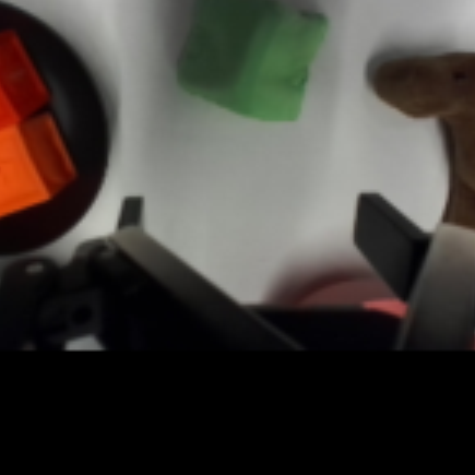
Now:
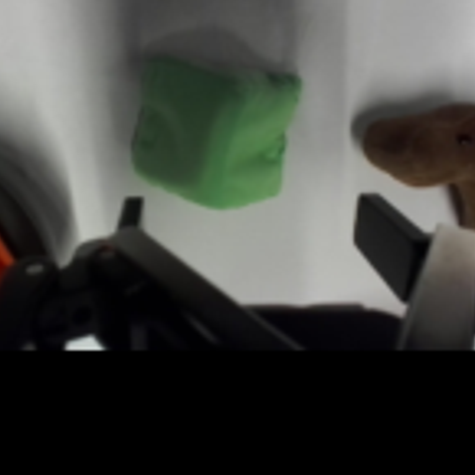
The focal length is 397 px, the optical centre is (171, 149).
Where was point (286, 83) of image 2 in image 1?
[315, 19]
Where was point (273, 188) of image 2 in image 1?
[294, 112]
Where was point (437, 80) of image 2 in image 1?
[444, 36]
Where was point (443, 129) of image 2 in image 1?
[443, 66]
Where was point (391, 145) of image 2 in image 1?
[398, 76]
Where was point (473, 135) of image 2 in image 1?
[467, 74]
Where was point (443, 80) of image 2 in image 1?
[449, 36]
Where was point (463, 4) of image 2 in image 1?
out of view
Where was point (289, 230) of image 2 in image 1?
[301, 156]
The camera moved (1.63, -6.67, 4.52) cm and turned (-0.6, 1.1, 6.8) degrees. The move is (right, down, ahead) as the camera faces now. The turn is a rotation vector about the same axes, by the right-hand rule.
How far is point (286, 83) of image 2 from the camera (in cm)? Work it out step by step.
Same point in image 1: (315, 19)
Lens distortion: small
With the camera's turn undone = (315, 19) rotated by (0.6, -1.1, -6.8) degrees = (290, 0)
Disparity in y = 0 - 83 = -83 px
Pixels from centre = 0 - 149 = -149 px
Depth = (focal length * move down - pixels from centre * move ahead) / disparity = (397 * (-6.67) - (-149) * 4.52) / (-83) = (-2647.99 - (-673.48)) / (-83) = -1974.51 / (-83) = 23.8 cm
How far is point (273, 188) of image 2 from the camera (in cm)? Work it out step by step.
Same point in image 1: (294, 112)
Lens distortion: small
With the camera's turn undone = (294, 112) rotated by (0.6, -1.1, -6.8) degrees = (280, 94)
Disparity in y = 94 - 188 = -94 px
Pixels from centre = 94 - 149 = -55 px
Depth = (focal length * move down - pixels from centre * move ahead) / disparity = (397 * (-6.67) - (-55) * 4.52) / (-94) = (-2647.99 - (-248.6)) / (-94) = -2399.39 / (-94) = 25.5 cm
